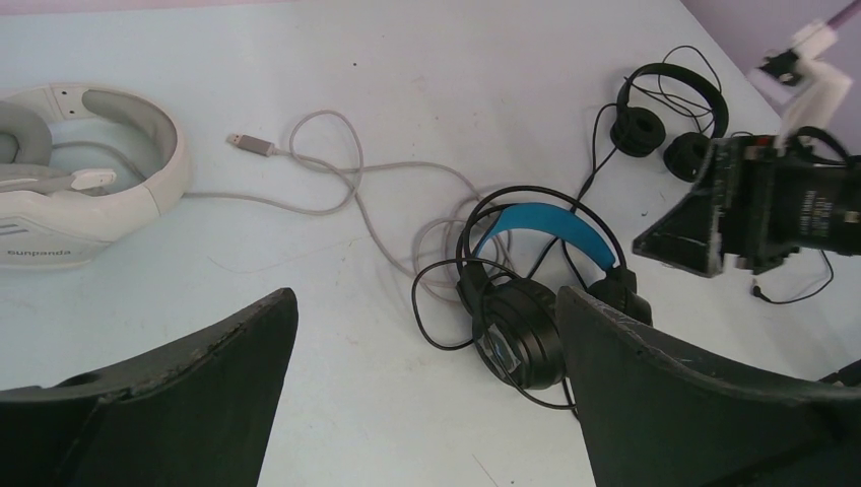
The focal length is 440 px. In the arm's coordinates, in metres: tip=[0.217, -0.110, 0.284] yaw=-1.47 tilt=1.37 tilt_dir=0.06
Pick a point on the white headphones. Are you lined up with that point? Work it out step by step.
White headphones: pixel (61, 223)
Going straight down, the gripper lands at: (376, 406)
Offset right in the image ≈ -0.261 m
Offset up in the image ≈ 0.124 m
Image right, in the arm's axes = (cos(yaw), sin(yaw)) = (cos(-1.47), sin(-1.47)) = (0.101, -0.995)
Image up, in the arm's axes = (-sin(yaw), cos(yaw)) = (0.995, 0.101)
Move = offset right × image right + offset up × image up = -0.261 × (0.101, -0.995) + 0.124 × (0.995, 0.101) = (0.097, 0.272) m
Goal = tip + move = (0.217, -0.110) + (0.097, 0.272) = (0.314, 0.162) m
Length of the move = √(0.097² + 0.272²) = 0.289 m
Lined up (within 0.02 m)? 0.289 ≥ 0.02, so no
